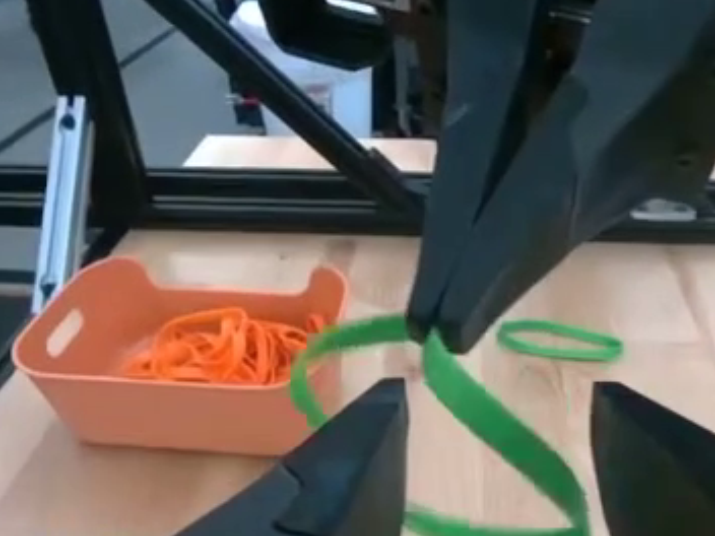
Tell me by how much point column 334, row 275 is farther from the camera than point column 679, row 472. Roughly 30.1 cm.
Let me check the distance from point column 679, row 472 to point column 626, row 392. Roughly 2.6 cm.
farther from camera: point column 155, row 346 than point column 307, row 181? True or false? False.
Quick one: depth of point column 348, row 220? Roughly 51.9 cm.
Say the depth of point column 189, row 315. Roughly 38.7 cm.
What is the true 3D distance from point column 307, row 181 to point column 189, row 315? Roughly 20.0 cm.
From this vantage point, how far off is point column 626, row 392? Roughly 9.7 cm.
